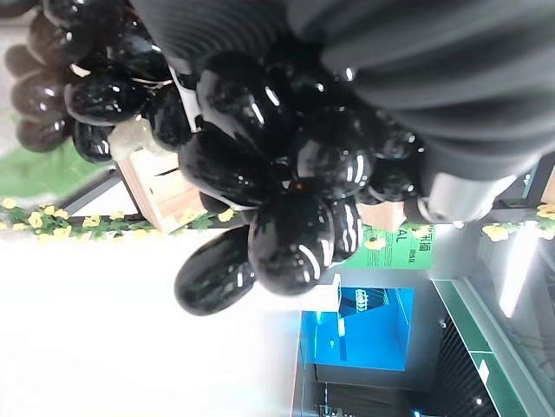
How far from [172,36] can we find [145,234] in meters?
0.576

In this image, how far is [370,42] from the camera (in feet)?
0.165

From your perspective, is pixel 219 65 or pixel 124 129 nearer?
pixel 219 65

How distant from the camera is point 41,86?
116 millimetres

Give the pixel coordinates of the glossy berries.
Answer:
[261,174]

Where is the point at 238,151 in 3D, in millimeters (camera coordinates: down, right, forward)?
(-22, -14, 83)

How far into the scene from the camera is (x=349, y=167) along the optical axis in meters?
0.073

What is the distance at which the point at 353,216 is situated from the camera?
8.8 centimetres

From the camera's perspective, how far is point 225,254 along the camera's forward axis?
0.282ft

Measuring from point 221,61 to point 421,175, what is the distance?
0.213ft

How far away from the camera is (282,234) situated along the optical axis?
0.070 meters

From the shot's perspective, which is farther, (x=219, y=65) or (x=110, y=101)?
(x=110, y=101)

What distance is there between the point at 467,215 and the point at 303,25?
70 millimetres

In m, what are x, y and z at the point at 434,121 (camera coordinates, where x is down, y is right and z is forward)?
(-0.021, 0.032, 0.057)

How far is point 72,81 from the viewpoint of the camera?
0.117m

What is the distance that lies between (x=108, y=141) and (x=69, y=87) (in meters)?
0.029

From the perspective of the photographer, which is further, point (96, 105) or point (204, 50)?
point (96, 105)

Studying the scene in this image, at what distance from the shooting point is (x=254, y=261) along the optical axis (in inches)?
2.92
